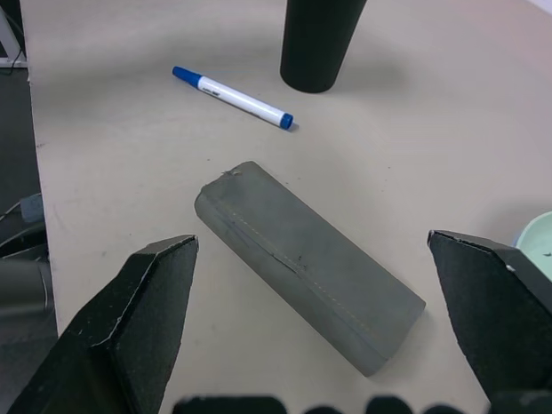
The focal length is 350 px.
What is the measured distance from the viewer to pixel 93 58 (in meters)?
0.334

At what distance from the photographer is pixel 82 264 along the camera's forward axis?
0.714 ft

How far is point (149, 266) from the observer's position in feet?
0.242

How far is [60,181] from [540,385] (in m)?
0.283

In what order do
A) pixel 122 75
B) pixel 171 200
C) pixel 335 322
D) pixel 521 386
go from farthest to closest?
pixel 122 75
pixel 171 200
pixel 335 322
pixel 521 386

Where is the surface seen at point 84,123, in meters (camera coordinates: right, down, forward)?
(-0.159, -0.069, 0.286)

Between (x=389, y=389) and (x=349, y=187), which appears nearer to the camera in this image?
(x=389, y=389)

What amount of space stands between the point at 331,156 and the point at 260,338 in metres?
0.160

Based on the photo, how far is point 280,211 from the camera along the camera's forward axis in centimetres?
23.0

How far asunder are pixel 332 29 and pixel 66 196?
0.248m

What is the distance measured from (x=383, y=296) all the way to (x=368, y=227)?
0.216 ft

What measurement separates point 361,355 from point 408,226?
0.373ft

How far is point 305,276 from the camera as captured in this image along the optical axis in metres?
0.208

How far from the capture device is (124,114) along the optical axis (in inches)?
11.69

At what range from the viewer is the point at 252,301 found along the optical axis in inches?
8.52

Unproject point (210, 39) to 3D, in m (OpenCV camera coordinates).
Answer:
(-0.070, -0.179, 0.371)

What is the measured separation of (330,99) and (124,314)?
0.314 m

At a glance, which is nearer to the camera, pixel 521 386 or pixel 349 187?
pixel 521 386

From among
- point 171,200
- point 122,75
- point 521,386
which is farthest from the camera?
point 122,75

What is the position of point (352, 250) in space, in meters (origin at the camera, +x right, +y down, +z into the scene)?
(0.048, 0.028, 0.219)

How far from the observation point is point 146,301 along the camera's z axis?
0.068m

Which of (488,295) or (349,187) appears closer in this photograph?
(488,295)

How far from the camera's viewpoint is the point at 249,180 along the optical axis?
23.8 centimetres
